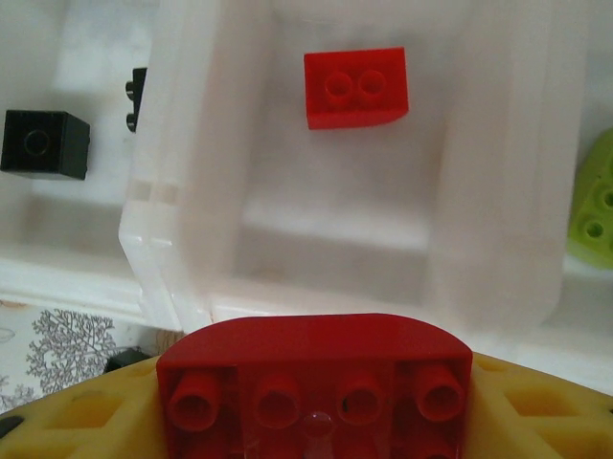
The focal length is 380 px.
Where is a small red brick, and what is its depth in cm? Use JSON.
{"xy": [356, 88], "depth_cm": 17.5}
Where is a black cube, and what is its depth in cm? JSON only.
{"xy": [43, 143], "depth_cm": 18.4}
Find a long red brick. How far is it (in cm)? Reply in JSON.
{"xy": [316, 382], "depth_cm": 6.9}
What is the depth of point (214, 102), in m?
0.135
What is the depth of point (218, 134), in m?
0.144
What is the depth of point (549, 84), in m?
0.118
